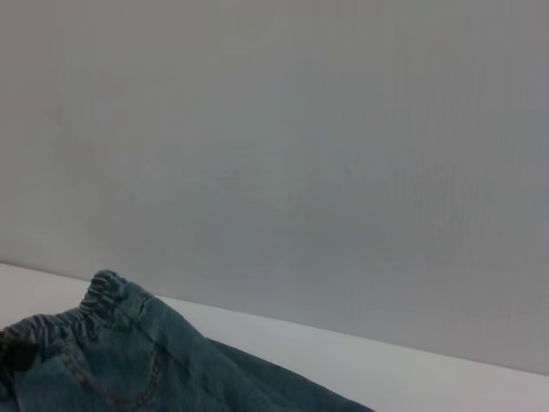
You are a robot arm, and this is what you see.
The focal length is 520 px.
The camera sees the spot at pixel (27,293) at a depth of 22 inches.
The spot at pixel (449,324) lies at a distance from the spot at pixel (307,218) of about 5 inches.
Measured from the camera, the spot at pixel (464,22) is 13 inches away.
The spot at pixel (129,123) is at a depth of 18 inches.
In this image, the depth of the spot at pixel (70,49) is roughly 17 inches.
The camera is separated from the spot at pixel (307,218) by 16 inches.
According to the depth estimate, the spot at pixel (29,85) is 19 inches from the camera.
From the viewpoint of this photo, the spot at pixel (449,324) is 16 inches away.
